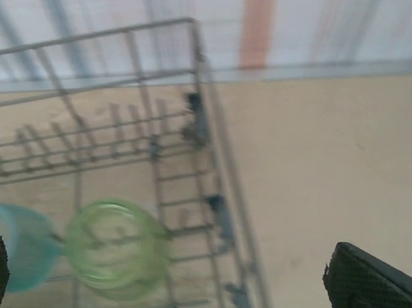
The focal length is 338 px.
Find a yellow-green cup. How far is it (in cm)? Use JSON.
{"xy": [116, 247], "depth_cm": 23.9}
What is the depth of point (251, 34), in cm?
46.6
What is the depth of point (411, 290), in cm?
6.7
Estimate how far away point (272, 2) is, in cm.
42.3
